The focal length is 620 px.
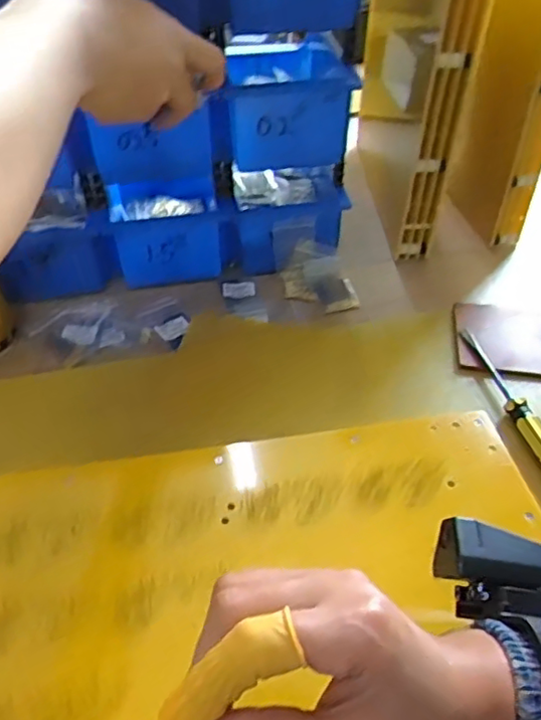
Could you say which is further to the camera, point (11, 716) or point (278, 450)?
point (278, 450)

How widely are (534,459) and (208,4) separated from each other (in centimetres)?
40.8

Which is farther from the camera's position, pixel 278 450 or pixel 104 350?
pixel 104 350

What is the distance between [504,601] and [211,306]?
38.3 centimetres

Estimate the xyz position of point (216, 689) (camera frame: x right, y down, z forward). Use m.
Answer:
(-0.018, 0.109, 0.206)

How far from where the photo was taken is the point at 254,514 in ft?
1.248

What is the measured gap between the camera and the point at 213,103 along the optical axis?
19.12 inches

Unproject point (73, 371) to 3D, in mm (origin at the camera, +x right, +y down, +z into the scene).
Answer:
(-165, 10, 526)

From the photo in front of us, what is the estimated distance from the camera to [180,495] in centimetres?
38.7

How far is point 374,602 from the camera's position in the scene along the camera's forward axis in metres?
0.222

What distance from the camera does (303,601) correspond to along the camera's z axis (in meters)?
0.226

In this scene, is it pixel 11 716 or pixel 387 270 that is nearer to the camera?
pixel 11 716

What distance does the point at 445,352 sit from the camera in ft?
1.763

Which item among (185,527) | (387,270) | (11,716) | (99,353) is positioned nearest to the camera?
(11,716)

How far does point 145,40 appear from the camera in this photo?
0.362 metres

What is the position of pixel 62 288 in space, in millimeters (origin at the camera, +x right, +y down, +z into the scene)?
(-191, -66, 576)

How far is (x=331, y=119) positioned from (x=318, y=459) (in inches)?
11.52

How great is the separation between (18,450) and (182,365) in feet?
0.471

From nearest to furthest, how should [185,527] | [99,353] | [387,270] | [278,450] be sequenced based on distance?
1. [185,527]
2. [278,450]
3. [99,353]
4. [387,270]

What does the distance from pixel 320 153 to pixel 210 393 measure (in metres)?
0.238

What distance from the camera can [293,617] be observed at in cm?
21.4

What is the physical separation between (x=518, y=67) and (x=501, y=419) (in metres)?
0.346

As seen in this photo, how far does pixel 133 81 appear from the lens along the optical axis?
364 mm
